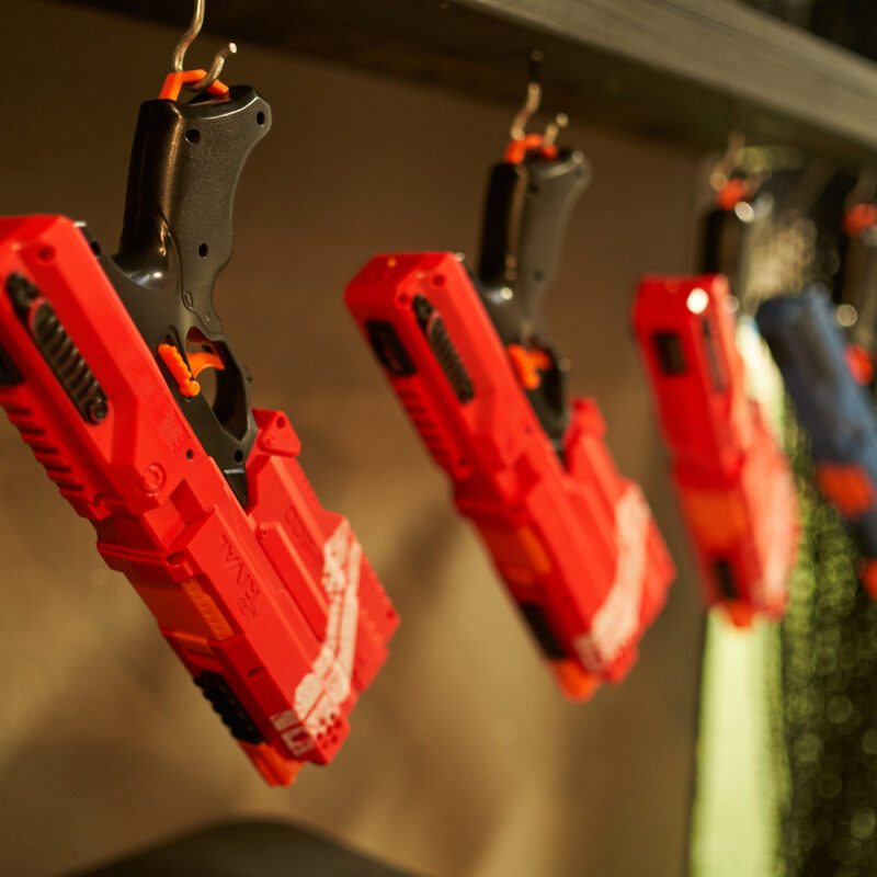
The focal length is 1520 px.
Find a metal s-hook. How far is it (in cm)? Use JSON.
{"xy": [530, 100], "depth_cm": 95.9}
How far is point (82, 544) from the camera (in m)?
1.05
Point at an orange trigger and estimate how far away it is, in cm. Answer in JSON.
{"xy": [179, 369], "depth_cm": 78.3}
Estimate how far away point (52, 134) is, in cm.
97.8
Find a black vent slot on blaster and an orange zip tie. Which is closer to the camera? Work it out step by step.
Black vent slot on blaster: at (443, 349), depth ~ 89.9 cm
Orange zip tie: at (184, 78), depth ~ 78.7 cm
Comparison: 78.7 < 89.9
Closer: orange zip tie
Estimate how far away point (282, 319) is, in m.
1.15
